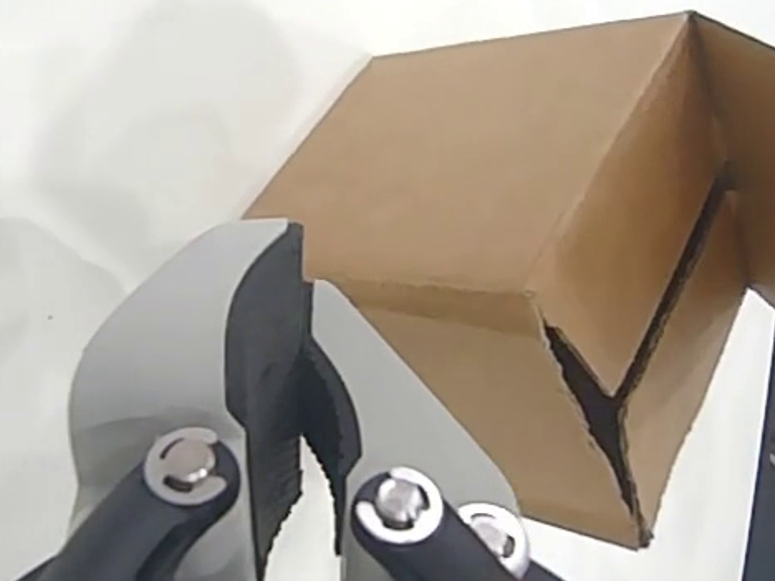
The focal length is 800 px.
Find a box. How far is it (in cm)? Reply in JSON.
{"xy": [558, 216], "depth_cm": 13.4}
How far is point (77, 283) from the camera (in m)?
0.15
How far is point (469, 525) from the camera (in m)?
0.09
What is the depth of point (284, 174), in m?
0.18
